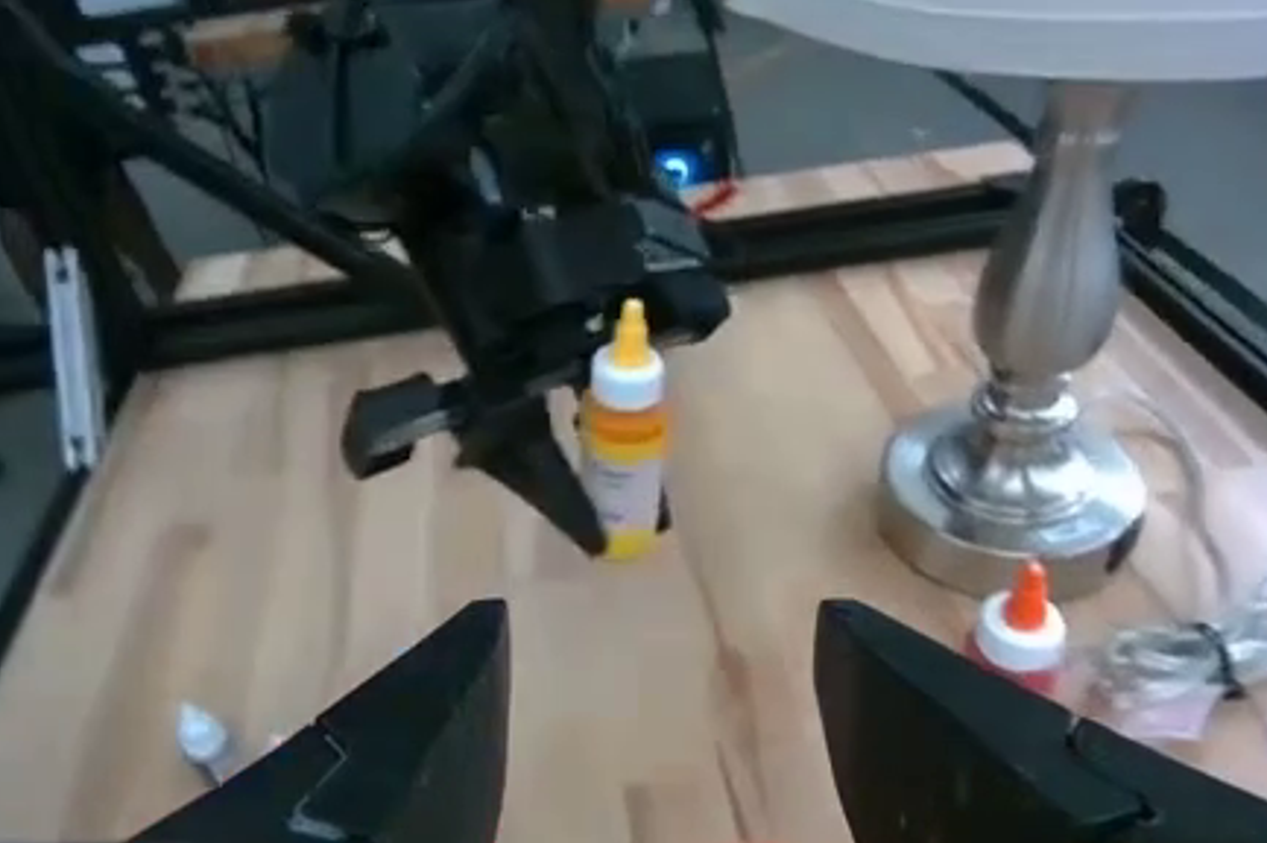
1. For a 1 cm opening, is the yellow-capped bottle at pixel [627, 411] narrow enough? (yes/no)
no
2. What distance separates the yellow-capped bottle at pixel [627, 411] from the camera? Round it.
It's about 37 cm away.
